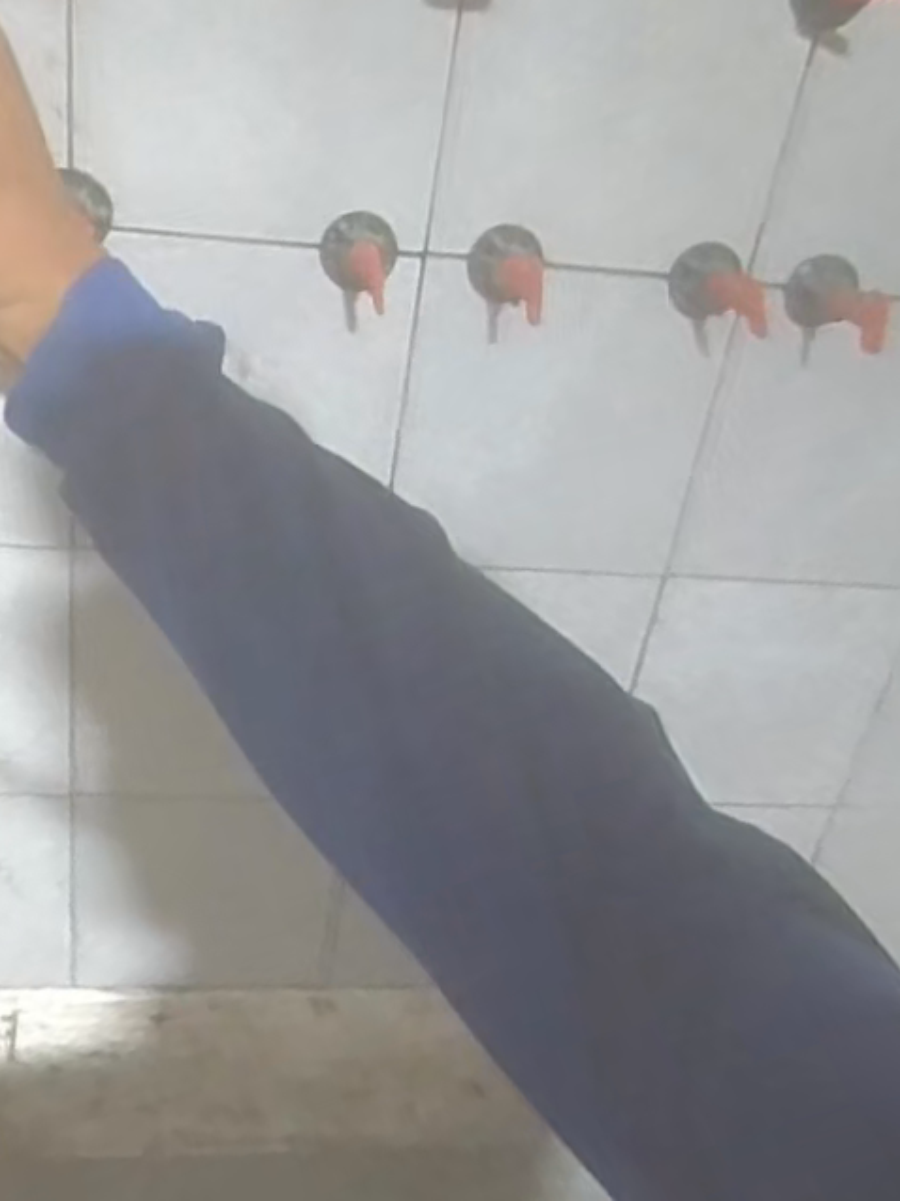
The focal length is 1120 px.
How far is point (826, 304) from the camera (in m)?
0.468
